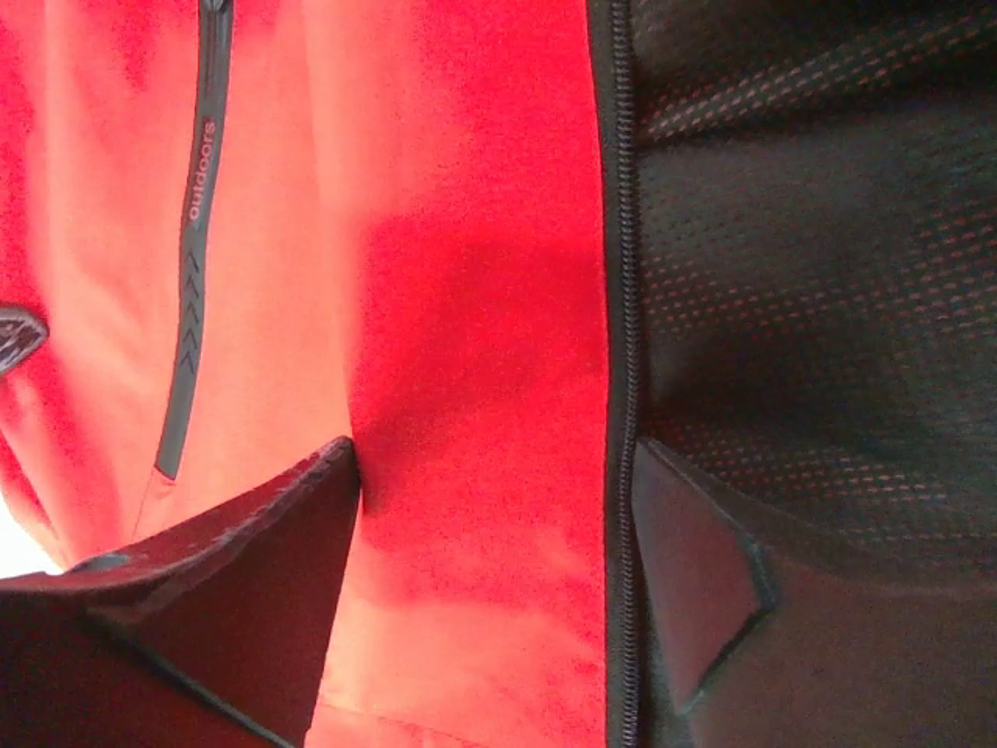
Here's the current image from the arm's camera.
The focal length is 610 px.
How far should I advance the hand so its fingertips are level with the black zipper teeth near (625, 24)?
6 centimeters
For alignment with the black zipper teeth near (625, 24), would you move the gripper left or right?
right
